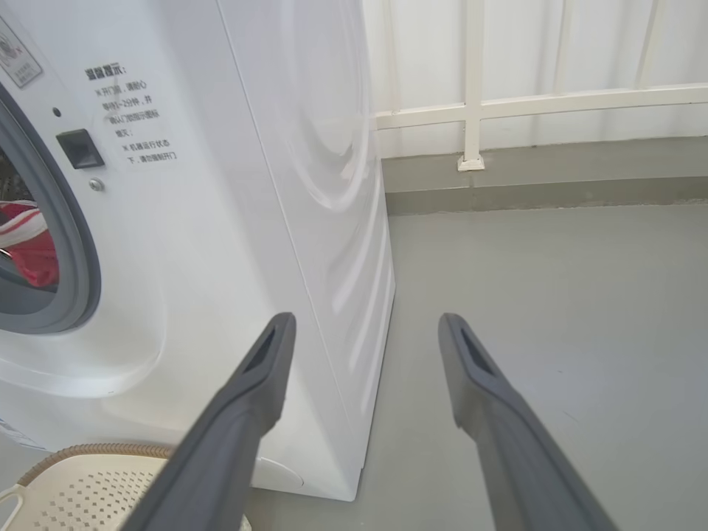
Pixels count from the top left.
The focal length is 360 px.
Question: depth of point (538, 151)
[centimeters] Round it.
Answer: Approximately 97 centimeters.

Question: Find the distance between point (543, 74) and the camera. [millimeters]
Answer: Around 840 millimeters.

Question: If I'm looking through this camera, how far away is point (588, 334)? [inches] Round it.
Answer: 23 inches, roughly.

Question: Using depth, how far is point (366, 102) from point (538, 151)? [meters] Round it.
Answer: Around 0.71 meters, point to point.

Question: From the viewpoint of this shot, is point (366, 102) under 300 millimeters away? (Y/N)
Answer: N

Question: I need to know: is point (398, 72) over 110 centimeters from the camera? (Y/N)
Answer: N

